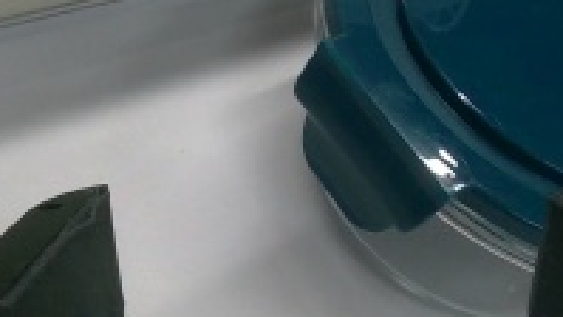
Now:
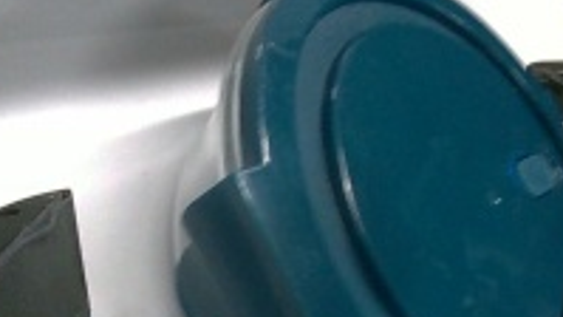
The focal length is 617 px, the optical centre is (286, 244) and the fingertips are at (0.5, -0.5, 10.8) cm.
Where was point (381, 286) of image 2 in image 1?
[459, 102]
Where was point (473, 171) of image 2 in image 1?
[555, 23]
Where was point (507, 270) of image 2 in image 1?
out of view
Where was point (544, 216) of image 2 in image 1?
out of view
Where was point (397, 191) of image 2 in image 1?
[469, 40]
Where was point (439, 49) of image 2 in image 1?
out of view
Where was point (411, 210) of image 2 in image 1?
[492, 55]
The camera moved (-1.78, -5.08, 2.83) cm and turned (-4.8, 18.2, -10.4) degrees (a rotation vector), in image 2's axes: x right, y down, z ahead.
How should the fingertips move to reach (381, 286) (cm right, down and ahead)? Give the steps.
Same point in image 1: (459, 102)
Lens distortion: small
Corrected for the turn = (459, 102) rotated by (4.8, -18.2, 10.4) degrees = (288, 69)
Shift in y = 69 − 286 = -217 px
Pixels from centre = 69 − 244 = -175 px
Depth = (focal length × move down − pixels from centre × move ahead) / shift = (617 × (-5.08) − (-175) × 2.83) / (-217) = (-3134.36 − (-495.25)) / (-217) = -2639.11 / (-217) = 12.2 cm
Right of the camera = (x − centre x) × depth / focal length = (381 − 286) × 12.2 / 617 = 1.9 cm
Down from the camera = (y − centre y) × depth / focal length = (286 − 244) × 12.2 / 617 = 0.8 cm
Offset = (right, down, depth) − fingertips = (1.9, 0.8, 12.2) − (0.5, -0.5, 10.8) = (1.4, 1.3, 1.4) cm
Between the fingers? maybe
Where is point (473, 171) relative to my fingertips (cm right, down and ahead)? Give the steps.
Same point in image 1: (555, 23)
Lens distortion: small
Corrected for the turn = (555, 23) rotated by (4.8, -18.2, 10.4) degrees = (386, 18)
Shift in y = 18 − 171 = -153 px
Pixels from centre = 18 − 244 = -226 px
Depth = (focal length × move down − pixels from centre × move ahead) / shift = (617 × (-5.08) − (-226) × 2.83) / (-153) = (-3134.36 − (-639.58)) / (-153) = -2494.78 / (-153) = 16.3 cm
Right of the camera = (x − centre x) × depth / focal length = (473 − 286) × 16.3 / 617 = 4.9 cm
Down from the camera = (y − centre y) × depth / focal length = (171 − 244) × 16.3 / 617 = -1.9 cm
Offset = (right, down, depth) − fingertips = (4.9, -1.9, 16.3) − (0.5, -0.5, 10.8) = (4.4, -1.4, 5.5) cm
Between the fingers? no
